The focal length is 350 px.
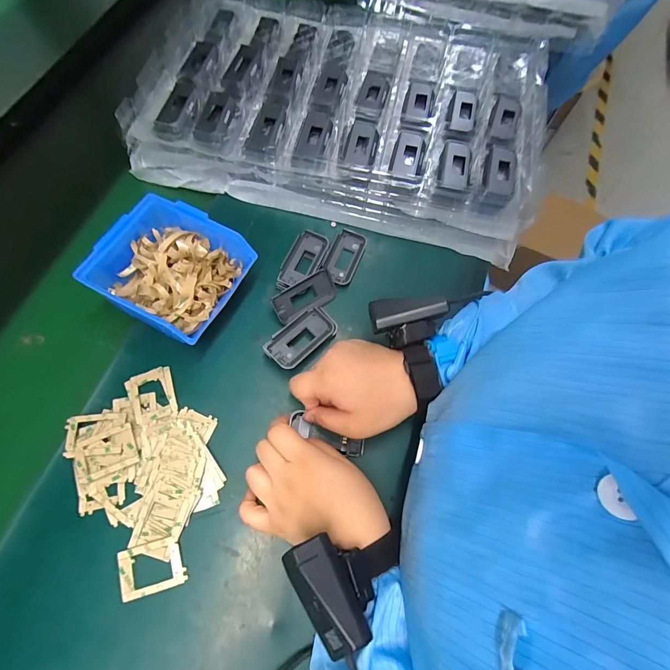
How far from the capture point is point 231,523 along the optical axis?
0.315m

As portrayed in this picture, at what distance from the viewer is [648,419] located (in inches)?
6.95

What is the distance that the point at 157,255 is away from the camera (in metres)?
0.371

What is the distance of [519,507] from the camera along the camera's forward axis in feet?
0.613

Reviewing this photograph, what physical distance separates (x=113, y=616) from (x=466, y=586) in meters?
0.289

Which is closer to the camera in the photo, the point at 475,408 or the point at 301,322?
the point at 475,408

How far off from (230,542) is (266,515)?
52mm

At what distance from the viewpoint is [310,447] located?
299 mm

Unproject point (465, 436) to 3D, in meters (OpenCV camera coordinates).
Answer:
(0.085, 0.068, 0.233)

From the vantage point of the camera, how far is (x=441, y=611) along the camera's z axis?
0.623 ft

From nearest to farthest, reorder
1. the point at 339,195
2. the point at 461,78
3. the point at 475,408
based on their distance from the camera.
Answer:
the point at 475,408, the point at 339,195, the point at 461,78

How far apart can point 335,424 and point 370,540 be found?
0.098 m

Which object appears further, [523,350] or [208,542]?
[208,542]

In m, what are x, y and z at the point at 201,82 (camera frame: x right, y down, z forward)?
(-0.178, -0.331, 0.472)

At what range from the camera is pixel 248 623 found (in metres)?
0.284

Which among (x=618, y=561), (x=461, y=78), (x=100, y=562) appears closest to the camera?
(x=618, y=561)

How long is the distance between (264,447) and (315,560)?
105mm

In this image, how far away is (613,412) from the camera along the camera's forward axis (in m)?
0.187

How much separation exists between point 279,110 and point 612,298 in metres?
0.424

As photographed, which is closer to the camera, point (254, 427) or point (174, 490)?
point (174, 490)

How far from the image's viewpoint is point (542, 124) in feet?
1.539

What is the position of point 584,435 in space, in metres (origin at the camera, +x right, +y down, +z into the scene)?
(0.131, 0.054, 0.189)

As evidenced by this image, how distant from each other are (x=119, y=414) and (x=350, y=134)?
415 mm
